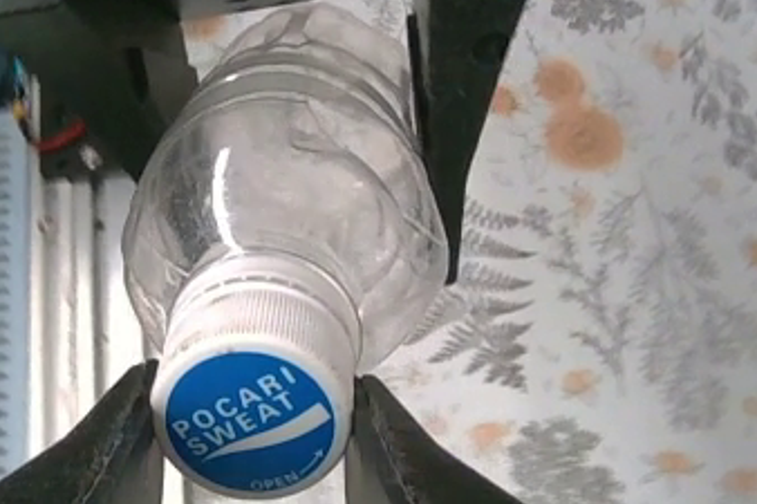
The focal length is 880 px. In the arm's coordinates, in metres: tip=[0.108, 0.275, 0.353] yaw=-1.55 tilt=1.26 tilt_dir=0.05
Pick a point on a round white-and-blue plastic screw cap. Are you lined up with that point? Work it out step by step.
Round white-and-blue plastic screw cap: at (249, 411)
Going straight down, the gripper lands at: (258, 389)
Offset right in the image ≈ 0.001 m
Offset up in the image ≈ -0.008 m
Image right, in the arm's axes = (cos(yaw), sin(yaw)) = (cos(-1.55), sin(-1.55)) = (0.021, -1.000)
Image up, in the arm's axes = (-sin(yaw), cos(yaw)) = (1.000, 0.021)
Move = offset right × image right + offset up × image up = 0.001 × (0.021, -1.000) + (-0.008) × (1.000, 0.021) = (-0.008, -0.001) m
Goal = tip + move = (0.108, 0.275) + (-0.008, -0.001) = (0.100, 0.274) m
Distance to move = √((-0.008)² + (-0.001)²) = 0.008 m
Lined up (within 0.02 m)? 0.008 < 0.02, so yes
